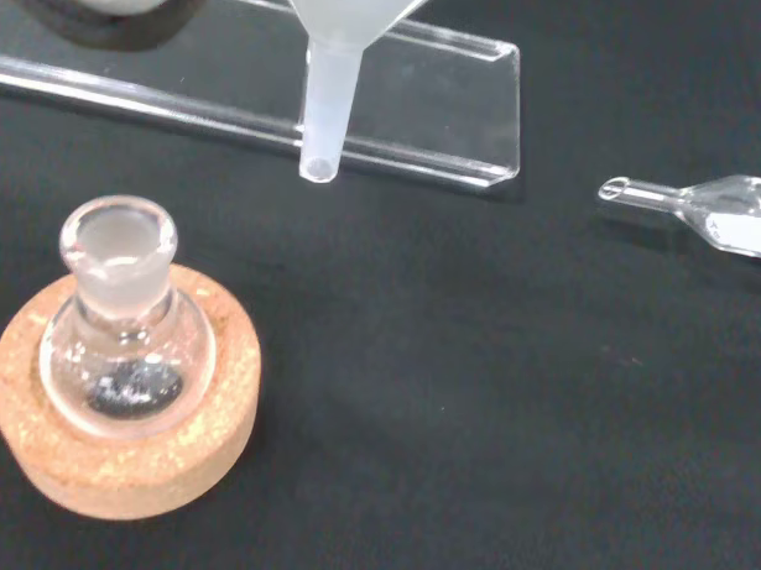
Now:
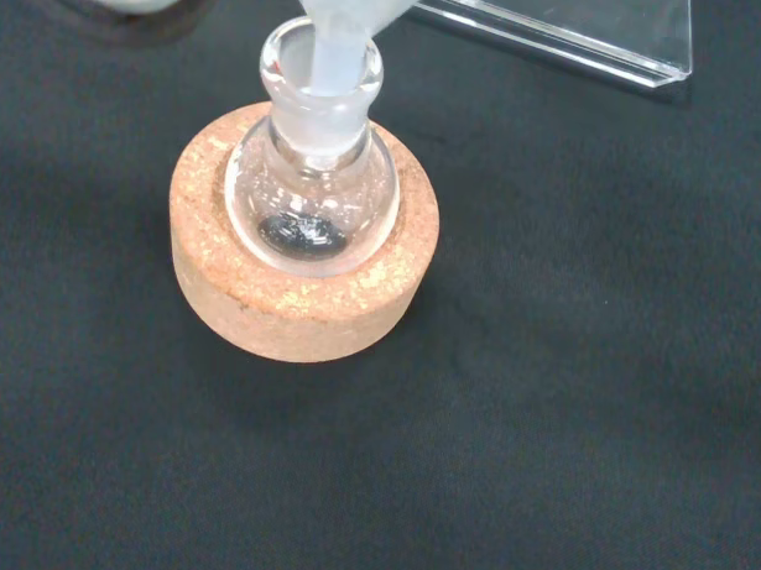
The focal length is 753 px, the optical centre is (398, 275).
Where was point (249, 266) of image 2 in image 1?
[66, 441]
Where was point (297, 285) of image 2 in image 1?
[114, 453]
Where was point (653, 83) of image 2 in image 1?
[486, 183]
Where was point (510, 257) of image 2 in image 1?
[349, 377]
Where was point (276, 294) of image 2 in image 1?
[93, 467]
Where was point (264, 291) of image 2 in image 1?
[81, 465]
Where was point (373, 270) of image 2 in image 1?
[192, 425]
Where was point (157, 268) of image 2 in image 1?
out of view
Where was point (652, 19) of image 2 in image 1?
[483, 121]
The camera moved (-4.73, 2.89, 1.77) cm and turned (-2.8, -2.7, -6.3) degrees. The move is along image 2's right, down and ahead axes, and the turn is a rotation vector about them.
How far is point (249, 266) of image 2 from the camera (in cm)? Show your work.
Same point in image 1: (66, 441)
Lens distortion: small
With the camera's turn undone = (66, 441) rotated by (2.8, 2.7, 6.3) degrees = (96, 366)
Disparity in x = 96 - 249 = -153 px
Pixels from centre = 96 - 398 = -302 px
Depth = (focal length * move right - pixels from centre * move ahead) / disparity = (753 * (-4.73) - (-302) * 1.77) / (-153) = (-3561.69 - (-534.54)) / (-153) = -3027.15 / (-153) = 19.8 cm
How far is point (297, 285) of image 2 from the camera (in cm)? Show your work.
Same point in image 1: (114, 453)
Lens distortion: small
With the camera's turn undone = (114, 453) rotated by (2.8, 2.7, 6.3) degrees = (141, 383)
Disparity in x = 141 - 297 = -156 px
Pixels from centre = 141 - 398 = -257 px
Depth = (focal length * move right - pixels from centre * move ahead) / disparity = (753 * (-4.73) - (-257) * 1.77) / (-156) = (-3561.69 - (-454.89)) / (-156) = -3106.8 / (-156) = 19.9 cm
